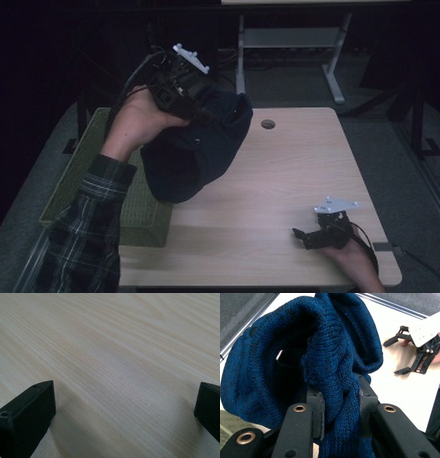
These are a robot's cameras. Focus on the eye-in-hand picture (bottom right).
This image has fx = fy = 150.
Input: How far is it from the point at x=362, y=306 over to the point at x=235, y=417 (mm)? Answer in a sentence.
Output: The point at x=362, y=306 and the point at x=235, y=417 sit about 384mm from each other.
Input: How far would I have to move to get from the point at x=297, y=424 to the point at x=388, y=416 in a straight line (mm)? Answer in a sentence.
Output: The real-world distance between the point at x=297, y=424 and the point at x=388, y=416 is approximately 40mm.
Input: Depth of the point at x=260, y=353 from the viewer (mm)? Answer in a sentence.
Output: The camera sees the point at x=260, y=353 at a depth of 84mm.
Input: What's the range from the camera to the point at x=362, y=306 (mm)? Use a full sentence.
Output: The distance between the camera and the point at x=362, y=306 comes out to 107mm.
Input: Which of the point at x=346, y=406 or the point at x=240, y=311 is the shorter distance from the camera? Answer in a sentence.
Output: Comparing how far the point at x=346, y=406 and the point at x=240, y=311 are from the camera, the nearer is the point at x=346, y=406.
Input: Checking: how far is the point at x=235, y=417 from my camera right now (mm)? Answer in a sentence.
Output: From where the picture was taken, the point at x=235, y=417 is about 352mm away.
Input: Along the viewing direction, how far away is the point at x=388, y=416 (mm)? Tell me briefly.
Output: From the lens, the point at x=388, y=416 is about 68mm away.
